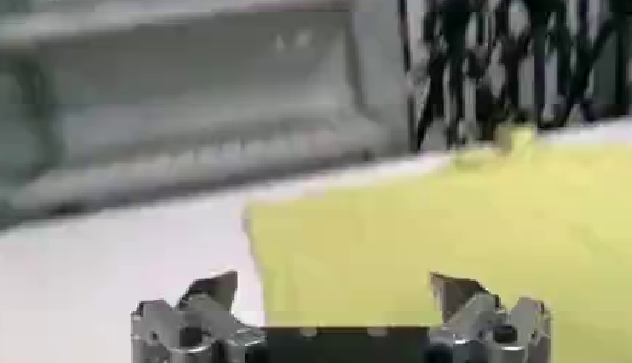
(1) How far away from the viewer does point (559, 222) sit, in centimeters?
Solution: 38.3
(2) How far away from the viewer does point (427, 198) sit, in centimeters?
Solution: 45.5
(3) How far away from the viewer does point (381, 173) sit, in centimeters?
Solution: 52.5
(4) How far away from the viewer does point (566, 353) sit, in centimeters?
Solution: 25.8
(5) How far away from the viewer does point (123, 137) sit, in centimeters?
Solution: 106.0
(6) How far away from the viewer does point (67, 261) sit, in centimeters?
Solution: 42.6
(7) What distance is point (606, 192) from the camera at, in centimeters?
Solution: 41.9
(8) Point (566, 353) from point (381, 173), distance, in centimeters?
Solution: 29.2
